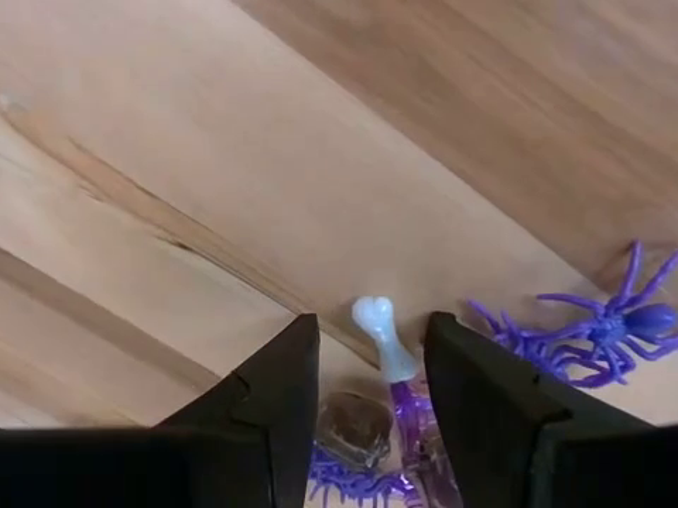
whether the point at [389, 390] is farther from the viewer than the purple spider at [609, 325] Yes
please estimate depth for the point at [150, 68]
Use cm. About 8.3 centimeters.
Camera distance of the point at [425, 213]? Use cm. 8.9 centimeters from the camera.
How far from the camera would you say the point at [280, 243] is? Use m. Close to 0.099 meters.
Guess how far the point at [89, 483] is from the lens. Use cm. I'd say 3.5 centimeters.
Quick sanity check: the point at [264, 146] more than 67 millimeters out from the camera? Yes
